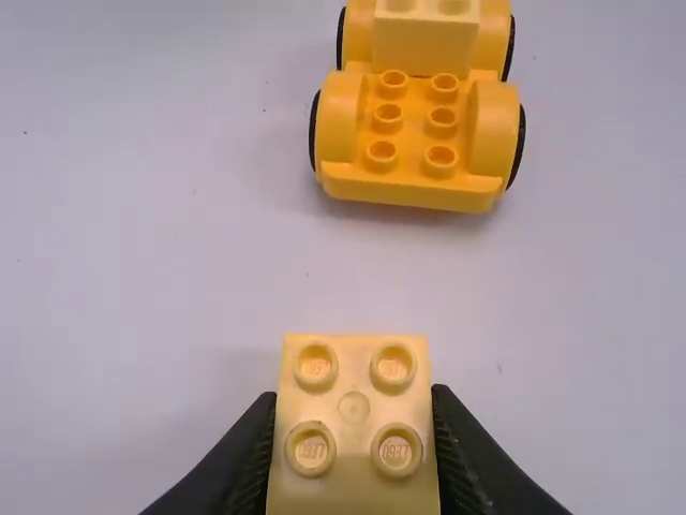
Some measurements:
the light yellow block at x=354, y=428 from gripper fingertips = 14 mm
